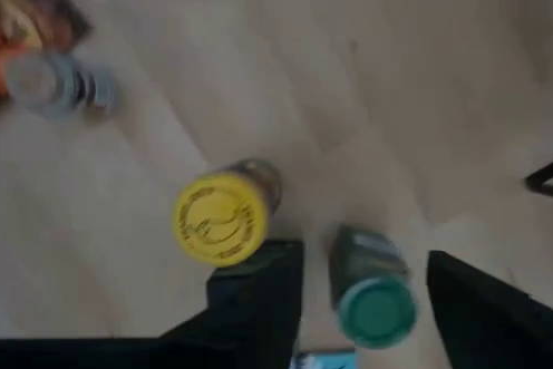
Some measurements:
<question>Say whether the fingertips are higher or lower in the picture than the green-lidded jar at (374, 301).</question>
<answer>higher</answer>
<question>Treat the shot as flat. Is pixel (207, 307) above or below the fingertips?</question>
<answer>below</answer>
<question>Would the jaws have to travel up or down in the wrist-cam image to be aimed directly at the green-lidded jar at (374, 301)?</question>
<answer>down</answer>
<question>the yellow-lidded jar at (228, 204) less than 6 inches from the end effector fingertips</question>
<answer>yes</answer>
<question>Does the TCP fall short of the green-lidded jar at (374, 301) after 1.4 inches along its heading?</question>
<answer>yes</answer>
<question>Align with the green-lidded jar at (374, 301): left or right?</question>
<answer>right</answer>
